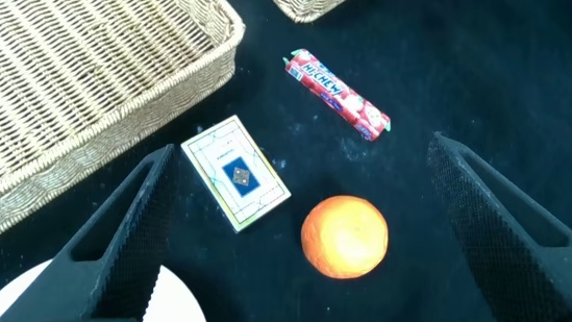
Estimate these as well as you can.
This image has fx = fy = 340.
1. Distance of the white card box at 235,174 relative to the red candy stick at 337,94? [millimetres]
138 millimetres.
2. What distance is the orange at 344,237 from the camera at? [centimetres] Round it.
26 centimetres.
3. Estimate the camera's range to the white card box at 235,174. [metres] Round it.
0.31 metres.
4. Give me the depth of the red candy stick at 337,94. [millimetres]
357 millimetres.
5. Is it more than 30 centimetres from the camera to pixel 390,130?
Yes.
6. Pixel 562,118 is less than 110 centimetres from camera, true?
Yes.
